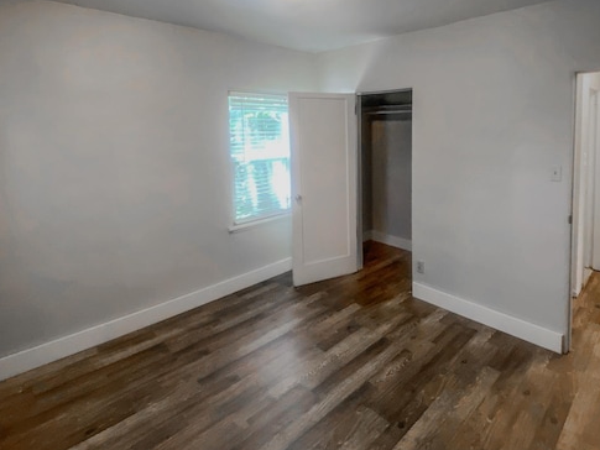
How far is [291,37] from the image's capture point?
401 centimetres

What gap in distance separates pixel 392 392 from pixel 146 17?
3.38 m

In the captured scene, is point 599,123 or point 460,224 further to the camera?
point 599,123

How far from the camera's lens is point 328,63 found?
470 centimetres

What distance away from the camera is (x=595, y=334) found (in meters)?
3.04

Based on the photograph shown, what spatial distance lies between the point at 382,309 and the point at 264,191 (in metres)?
1.85

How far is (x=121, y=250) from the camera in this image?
3.52 metres

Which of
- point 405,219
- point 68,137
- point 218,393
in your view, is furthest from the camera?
point 405,219

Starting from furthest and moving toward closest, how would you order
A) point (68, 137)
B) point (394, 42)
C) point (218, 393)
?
point (394, 42) → point (68, 137) → point (218, 393)

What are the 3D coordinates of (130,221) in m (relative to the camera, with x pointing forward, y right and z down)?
(3.55, -1.40, -0.02)

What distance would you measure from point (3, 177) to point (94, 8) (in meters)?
1.37

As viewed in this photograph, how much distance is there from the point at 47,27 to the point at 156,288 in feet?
6.89

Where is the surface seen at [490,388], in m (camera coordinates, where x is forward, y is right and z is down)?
(2.49, 1.23, 1.06)

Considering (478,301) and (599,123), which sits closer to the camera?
(478,301)

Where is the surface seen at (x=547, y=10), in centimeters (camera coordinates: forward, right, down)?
(272, 170, -147)

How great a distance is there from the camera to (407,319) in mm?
3503

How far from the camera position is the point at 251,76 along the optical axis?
426 centimetres

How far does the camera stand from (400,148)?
557cm

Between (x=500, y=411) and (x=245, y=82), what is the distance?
143 inches

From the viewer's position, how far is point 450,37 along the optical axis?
11.0 feet

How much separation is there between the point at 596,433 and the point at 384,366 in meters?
1.29

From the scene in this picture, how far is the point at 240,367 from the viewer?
9.65ft

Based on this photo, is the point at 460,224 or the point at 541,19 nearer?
the point at 541,19
